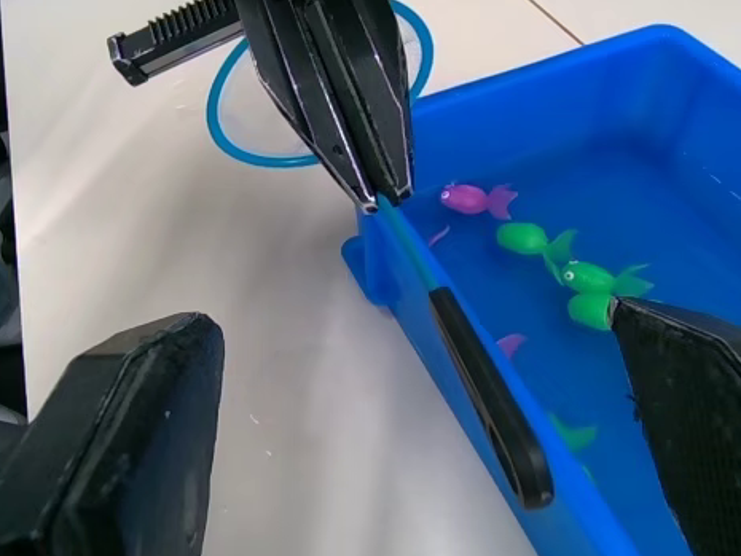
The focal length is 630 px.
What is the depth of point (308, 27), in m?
0.151
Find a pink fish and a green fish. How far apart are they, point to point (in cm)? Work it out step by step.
Pink fish: pixel (464, 198), depth ≈ 28.9 cm
Green fish: pixel (521, 238), depth ≈ 27.6 cm
Gap across the image ≈ 3.0 cm
Depth gap = 28.9 - 27.6 = 1.3 cm
Total distance = √(gap across the image² + depth gap²) = √(3.0² + 1.3²) = 3.3 cm
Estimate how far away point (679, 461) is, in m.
0.080
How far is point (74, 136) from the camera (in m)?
0.382
